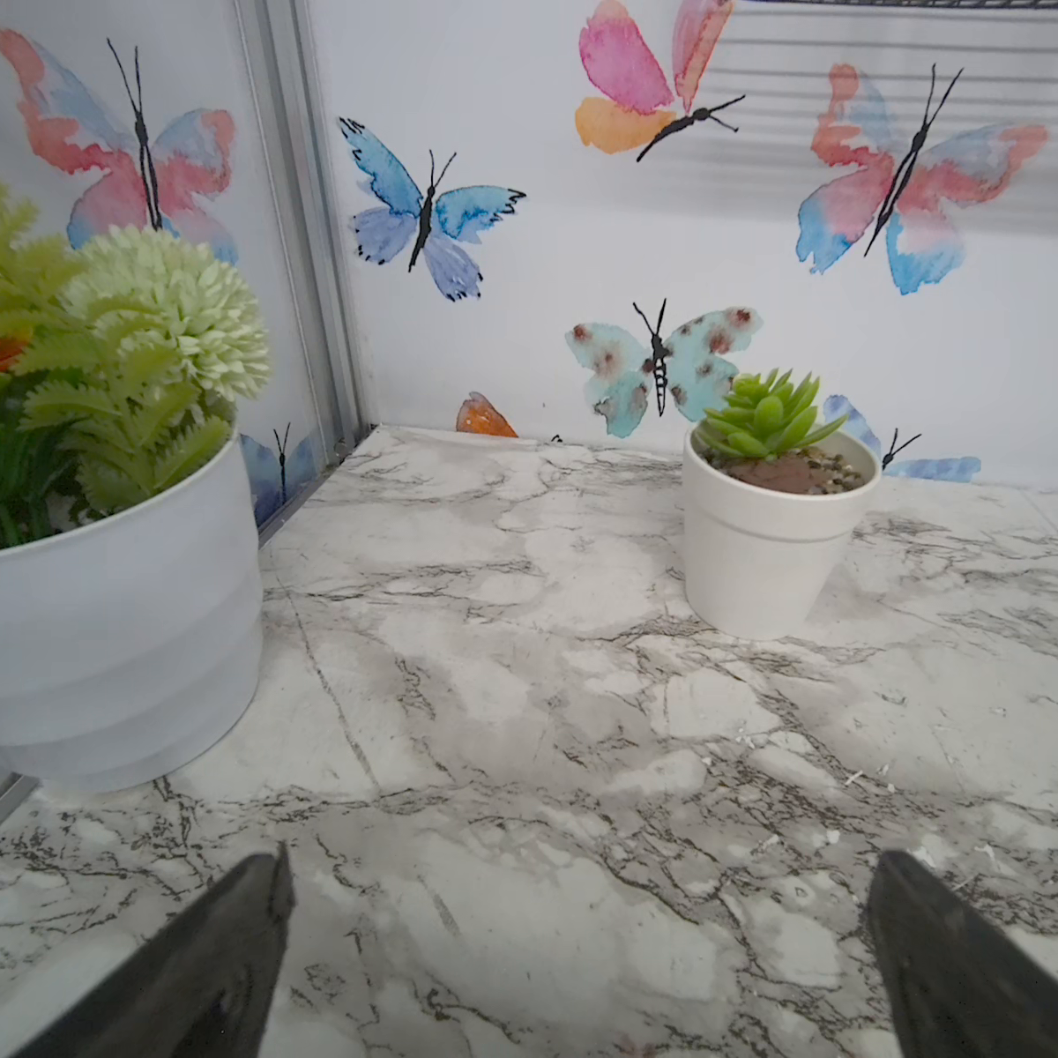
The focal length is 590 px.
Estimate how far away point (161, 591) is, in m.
0.20
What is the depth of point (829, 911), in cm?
20.5
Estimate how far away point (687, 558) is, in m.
0.31
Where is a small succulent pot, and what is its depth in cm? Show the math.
Location: (761, 538)
Endpoints: (684, 534), (850, 536)
Apparent size = √((850 - 684)² + (536 - 534)²) = 166 px
True size ≈ 7.5 cm
Depth = focal length · true size / apparent size = 590 · 7.5 / 166 = 26.7 cm
